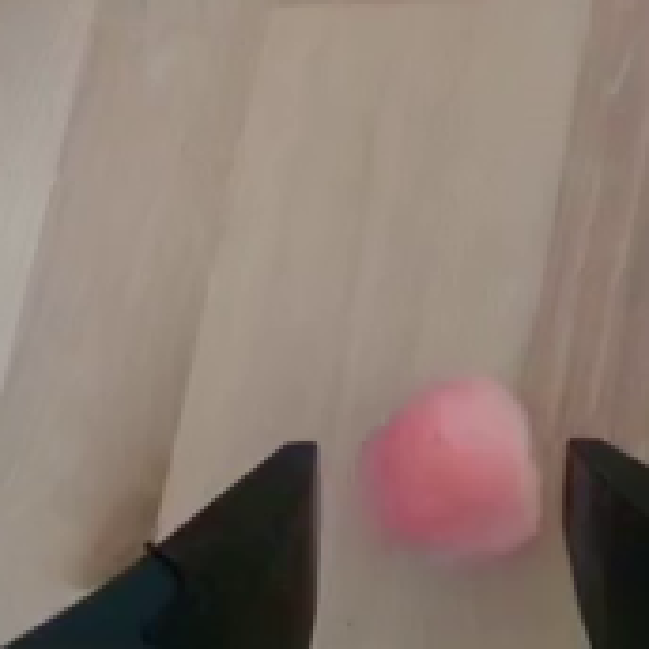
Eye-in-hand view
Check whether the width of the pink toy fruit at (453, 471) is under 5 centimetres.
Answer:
yep
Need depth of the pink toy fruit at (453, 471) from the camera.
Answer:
The depth is 14.3 centimetres.
